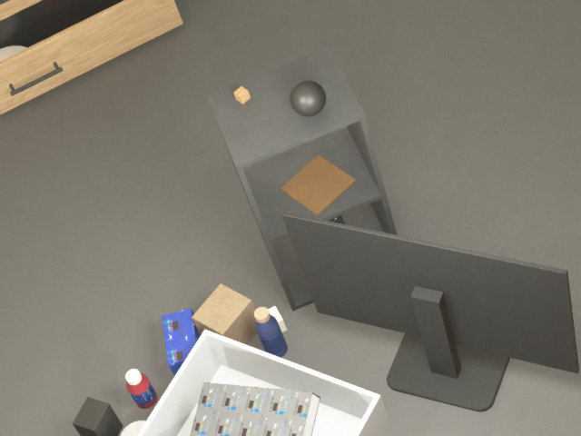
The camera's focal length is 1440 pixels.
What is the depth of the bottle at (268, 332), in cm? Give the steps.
Actual size ≈ 4.5 cm
Edges: (259, 337), (279, 328)
Size in the image = sqrt((279 - 259)^2 + (337 - 328)^2) = 22 px
Distance from the camera = focal length * actual size / size in the image = 1440 * 4.5 / 22 = 294.5 cm
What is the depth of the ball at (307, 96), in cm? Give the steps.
Actual size ≈ 6.4 cm
Edges: (307, 80), (307, 115)
Size in the image = 115 - 80 = 35 px
Distance from the camera = focal length * actual size / size in the image = 1440 * 6.4 / 35 = 263.3 cm
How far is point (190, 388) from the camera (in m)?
2.880
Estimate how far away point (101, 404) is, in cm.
286.3
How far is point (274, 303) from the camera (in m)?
3.034
